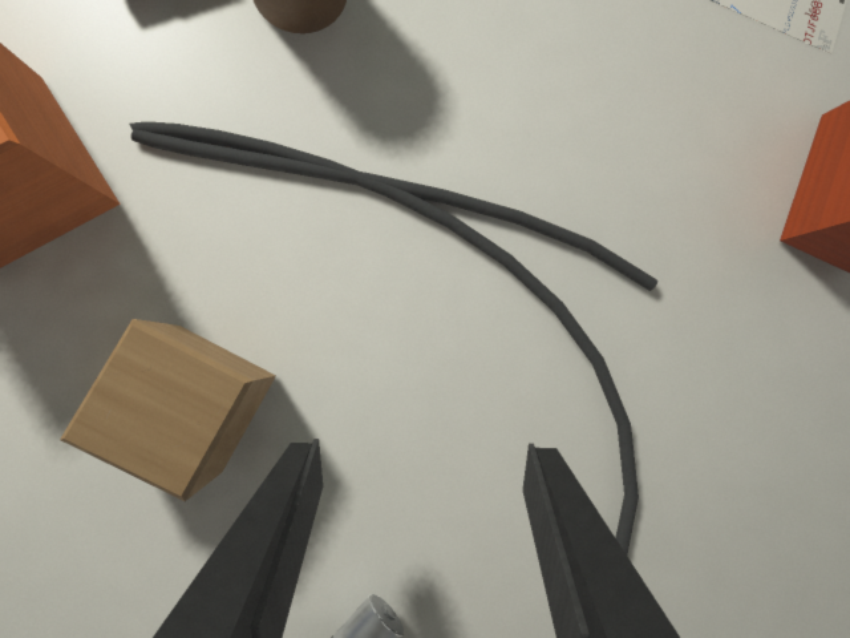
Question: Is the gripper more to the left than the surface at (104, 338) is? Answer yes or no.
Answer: No

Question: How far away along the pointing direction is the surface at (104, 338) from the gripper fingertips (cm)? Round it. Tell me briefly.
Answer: Roughly 4 cm ahead of the tips.

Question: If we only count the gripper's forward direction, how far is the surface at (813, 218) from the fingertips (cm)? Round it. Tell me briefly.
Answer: Roughly 7 cm.

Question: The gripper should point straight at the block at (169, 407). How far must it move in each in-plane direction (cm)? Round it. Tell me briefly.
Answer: 6 cm to the left and 1 cm up to line up with the block at (169, 407).

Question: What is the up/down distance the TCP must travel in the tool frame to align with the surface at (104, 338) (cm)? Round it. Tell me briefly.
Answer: Moving 1 cm up aligns it.

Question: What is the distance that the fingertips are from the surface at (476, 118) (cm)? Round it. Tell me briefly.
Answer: Looks like 11 cm.

